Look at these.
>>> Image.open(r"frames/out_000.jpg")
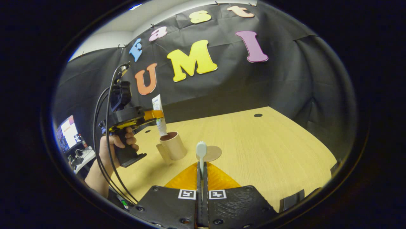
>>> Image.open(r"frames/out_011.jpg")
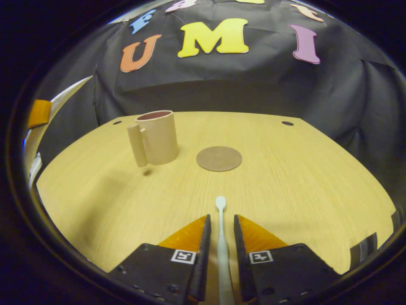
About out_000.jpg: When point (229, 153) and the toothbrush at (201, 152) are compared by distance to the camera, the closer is the toothbrush at (201, 152).
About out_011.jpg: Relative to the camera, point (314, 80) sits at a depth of 0.422 m.
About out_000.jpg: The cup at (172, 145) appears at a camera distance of 0.347 m.
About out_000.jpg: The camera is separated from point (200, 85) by 0.738 m.
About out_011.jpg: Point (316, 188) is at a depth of 0.183 m.
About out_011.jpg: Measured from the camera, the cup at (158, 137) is 0.250 m away.
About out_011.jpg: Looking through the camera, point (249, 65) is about 0.515 m away.
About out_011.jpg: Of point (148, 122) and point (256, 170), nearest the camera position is point (148, 122).
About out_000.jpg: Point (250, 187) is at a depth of 0.063 m.
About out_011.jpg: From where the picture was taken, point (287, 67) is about 0.446 m away.
